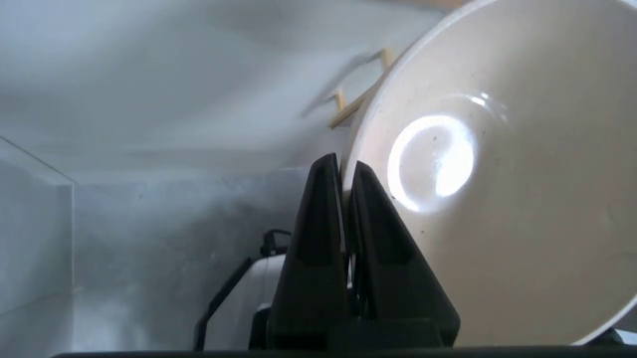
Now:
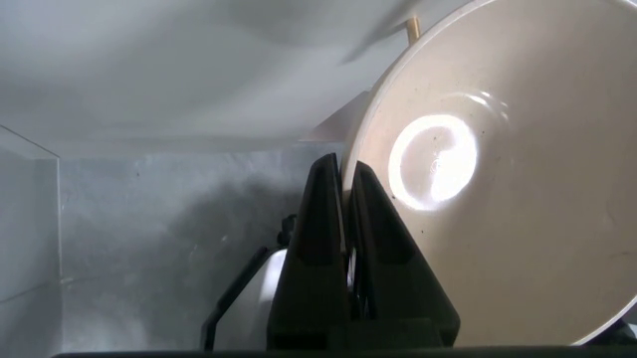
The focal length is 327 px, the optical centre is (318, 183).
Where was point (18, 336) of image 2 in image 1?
[41, 334]
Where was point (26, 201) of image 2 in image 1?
[49, 221]
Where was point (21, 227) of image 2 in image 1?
[45, 243]
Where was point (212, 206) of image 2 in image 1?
[205, 223]
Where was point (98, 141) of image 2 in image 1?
[110, 172]
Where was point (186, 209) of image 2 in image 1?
[182, 226]
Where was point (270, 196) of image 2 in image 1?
[256, 214]
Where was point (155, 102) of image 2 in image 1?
[159, 146]
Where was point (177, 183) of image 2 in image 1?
[174, 204]
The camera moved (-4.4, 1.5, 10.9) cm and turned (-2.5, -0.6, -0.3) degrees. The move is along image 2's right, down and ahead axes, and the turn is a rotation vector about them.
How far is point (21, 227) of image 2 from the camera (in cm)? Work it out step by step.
In image 1: (45, 243)
Lens distortion: small
With the camera's turn undone = (45, 243) rotated by (2.5, 0.6, 0.3) degrees = (52, 227)
Shift in x = 52 − 21 = 31 px
Pixels from centre = 52 − 318 = -266 px
Depth = (focal length × move right − pixels from centre × move ahead) / shift = (327 × (-4.4) − (-266) × 10.9) / 31 = (-1438.8 − (-2899.4)) / 31 = 1460.6 / 31 = 47.1 cm
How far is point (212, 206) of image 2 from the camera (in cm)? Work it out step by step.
In image 1: (205, 223)
Lens distortion: small
With the camera's turn undone = (205, 223) rotated by (2.5, 0.6, 0.3) degrees = (209, 208)
Shift in x = 209 − 212 = -3 px, too small to triangulate
Depth ≈ 72.5 cm
